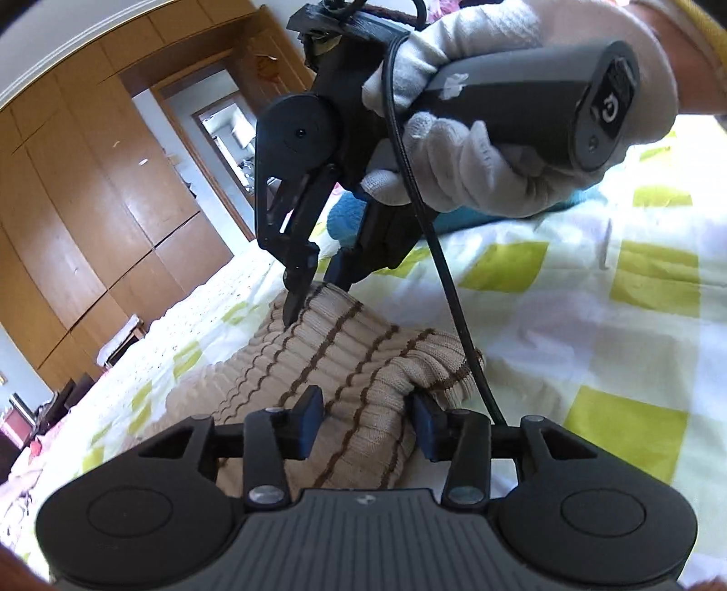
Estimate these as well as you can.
Depth comparison between the checked bedspread at column 590, row 318 and point column 199, row 97: which is farther? Tell me briefly.
Answer: Looks like point column 199, row 97.
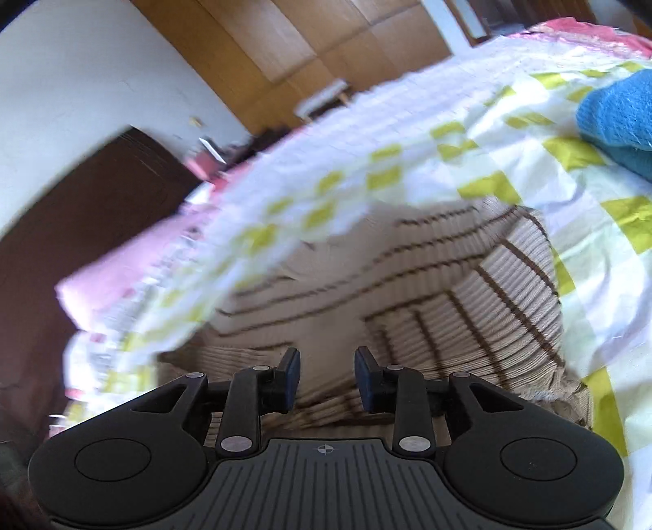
Depth comparison between point column 204, row 297 and the sweater at column 469, row 294: which is farther? Tell me briefly.
Answer: Looks like point column 204, row 297.
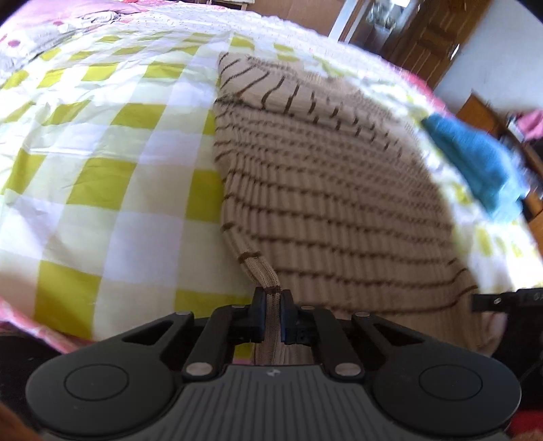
Depth comparison between point column 466, row 111 and the yellow-and-white checked sheet at column 102, row 175: which is farther? Tell me briefly.
Answer: Looks like point column 466, row 111.
